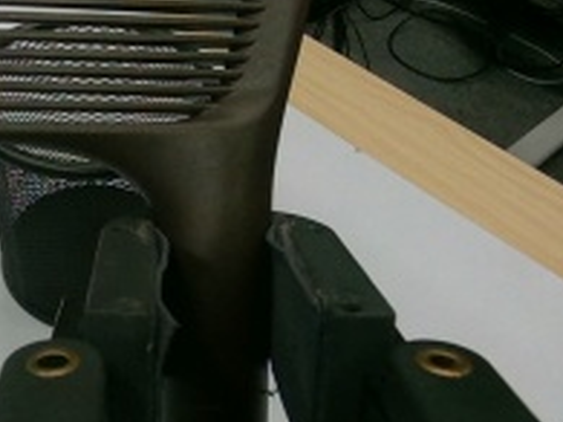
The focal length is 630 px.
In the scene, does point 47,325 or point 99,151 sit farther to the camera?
point 47,325

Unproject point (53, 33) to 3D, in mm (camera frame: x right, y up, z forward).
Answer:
(-35, 28, 93)

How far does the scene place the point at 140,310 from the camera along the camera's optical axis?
0.237 ft

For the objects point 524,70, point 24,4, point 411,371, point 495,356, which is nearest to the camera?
point 411,371

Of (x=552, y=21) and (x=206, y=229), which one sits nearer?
(x=206, y=229)

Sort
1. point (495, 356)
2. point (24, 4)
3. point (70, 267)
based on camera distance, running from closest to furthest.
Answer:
point (24, 4) → point (70, 267) → point (495, 356)

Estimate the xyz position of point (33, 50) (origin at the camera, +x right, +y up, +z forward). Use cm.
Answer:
(-3.8, 2.5, 9.2)

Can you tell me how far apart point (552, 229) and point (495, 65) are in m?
1.450

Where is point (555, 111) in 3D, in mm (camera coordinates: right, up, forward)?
(632, 233, 1633)

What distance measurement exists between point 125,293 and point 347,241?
0.247 meters

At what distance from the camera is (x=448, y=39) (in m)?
1.781

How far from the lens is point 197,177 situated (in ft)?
0.308

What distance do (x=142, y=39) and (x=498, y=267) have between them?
26.5 centimetres

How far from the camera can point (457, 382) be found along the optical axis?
0.230 ft

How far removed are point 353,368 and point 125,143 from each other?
0.046m

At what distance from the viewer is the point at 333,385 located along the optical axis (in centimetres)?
7.7

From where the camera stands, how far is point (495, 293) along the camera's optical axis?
31.3cm

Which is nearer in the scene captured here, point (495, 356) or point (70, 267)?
point (70, 267)

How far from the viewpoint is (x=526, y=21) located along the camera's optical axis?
1.885 metres

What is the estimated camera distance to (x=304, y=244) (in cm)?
9.4

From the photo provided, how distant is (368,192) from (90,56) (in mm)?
260

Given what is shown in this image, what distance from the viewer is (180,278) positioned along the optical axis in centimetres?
9.5

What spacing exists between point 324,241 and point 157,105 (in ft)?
0.107
